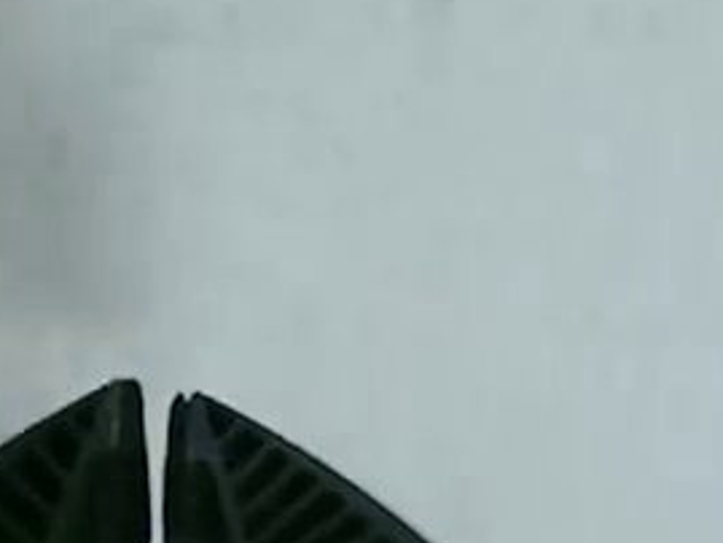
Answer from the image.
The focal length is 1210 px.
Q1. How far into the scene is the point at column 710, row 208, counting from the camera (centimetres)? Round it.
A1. 15 centimetres.

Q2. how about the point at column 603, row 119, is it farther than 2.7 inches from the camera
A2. Yes.

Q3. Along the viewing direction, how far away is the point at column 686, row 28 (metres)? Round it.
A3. 0.14 metres.

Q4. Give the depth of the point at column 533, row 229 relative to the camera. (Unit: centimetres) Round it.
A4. 15 centimetres.

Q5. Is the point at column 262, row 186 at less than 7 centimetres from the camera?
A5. No.

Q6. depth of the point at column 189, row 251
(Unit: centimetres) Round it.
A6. 14 centimetres.

